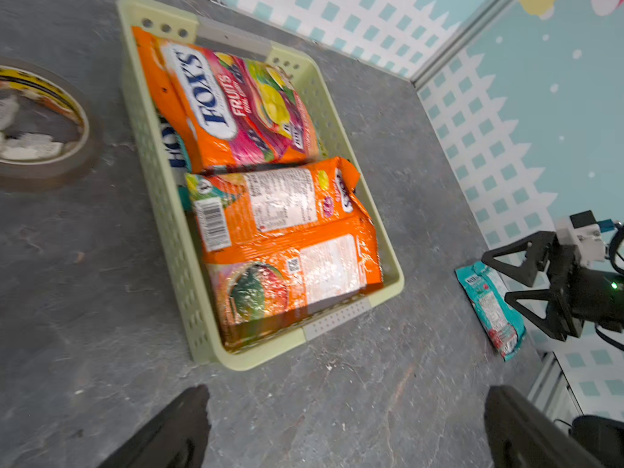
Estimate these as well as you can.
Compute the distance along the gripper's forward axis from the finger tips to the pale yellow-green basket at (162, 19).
26 cm
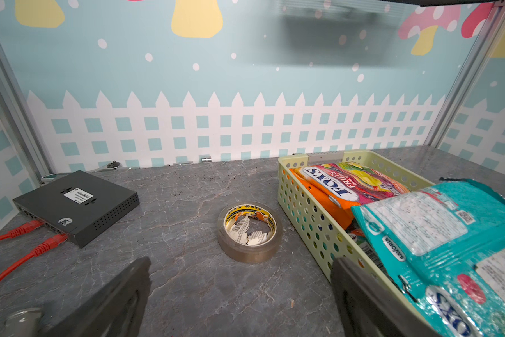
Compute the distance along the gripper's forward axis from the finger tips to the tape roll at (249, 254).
11 cm
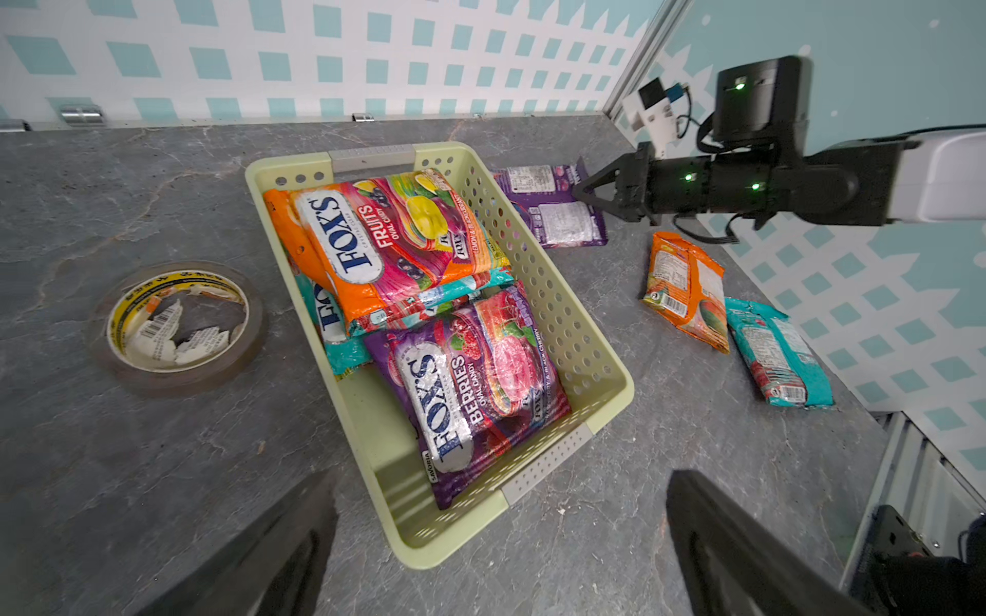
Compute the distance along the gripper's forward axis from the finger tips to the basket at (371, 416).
15 cm
